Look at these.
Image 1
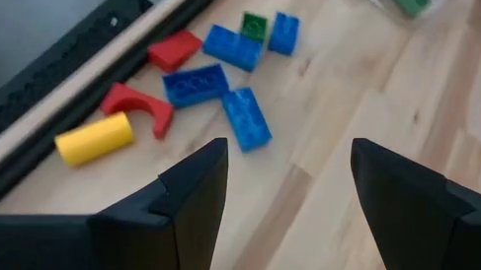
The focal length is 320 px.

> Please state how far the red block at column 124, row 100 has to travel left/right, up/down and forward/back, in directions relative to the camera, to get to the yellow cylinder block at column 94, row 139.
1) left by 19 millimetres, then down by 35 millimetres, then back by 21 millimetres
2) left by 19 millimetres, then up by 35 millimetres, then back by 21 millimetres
1)
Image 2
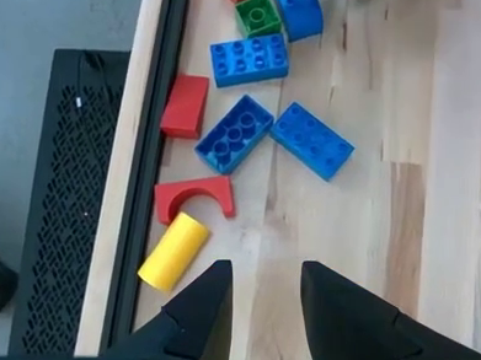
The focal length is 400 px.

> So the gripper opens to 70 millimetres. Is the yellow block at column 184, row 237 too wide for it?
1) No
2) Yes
1)
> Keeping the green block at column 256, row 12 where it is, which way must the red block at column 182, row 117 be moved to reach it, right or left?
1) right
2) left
1)
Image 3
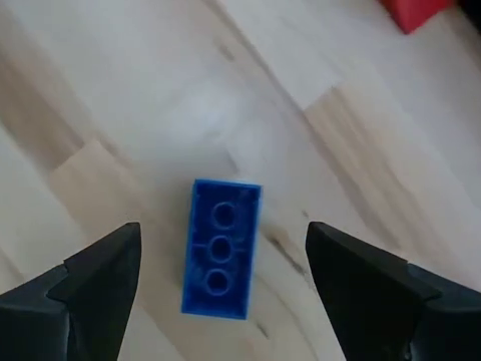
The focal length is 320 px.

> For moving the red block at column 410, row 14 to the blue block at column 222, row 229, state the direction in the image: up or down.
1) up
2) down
2)
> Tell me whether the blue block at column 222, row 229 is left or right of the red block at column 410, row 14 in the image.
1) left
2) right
1)
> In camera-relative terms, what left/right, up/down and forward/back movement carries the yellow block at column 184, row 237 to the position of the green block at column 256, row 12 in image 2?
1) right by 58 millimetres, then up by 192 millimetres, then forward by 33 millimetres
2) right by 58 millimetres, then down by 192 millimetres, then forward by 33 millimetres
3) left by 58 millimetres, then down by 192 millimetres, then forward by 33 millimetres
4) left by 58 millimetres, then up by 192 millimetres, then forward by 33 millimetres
1)
